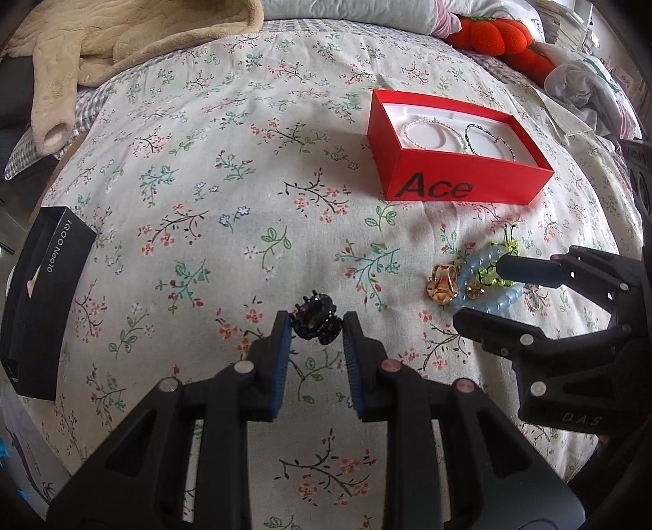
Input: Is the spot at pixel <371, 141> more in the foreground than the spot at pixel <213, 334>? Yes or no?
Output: No
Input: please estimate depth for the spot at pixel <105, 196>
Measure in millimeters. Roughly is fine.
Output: 194 millimetres from the camera.
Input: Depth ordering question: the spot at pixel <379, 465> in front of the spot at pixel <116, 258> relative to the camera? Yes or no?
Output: Yes
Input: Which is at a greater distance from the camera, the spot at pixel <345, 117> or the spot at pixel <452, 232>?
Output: The more distant is the spot at pixel <345, 117>.
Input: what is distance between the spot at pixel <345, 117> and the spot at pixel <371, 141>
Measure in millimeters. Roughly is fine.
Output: They're about 50 millimetres apart.
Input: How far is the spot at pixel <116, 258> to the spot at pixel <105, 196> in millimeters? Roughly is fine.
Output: Around 94 millimetres.
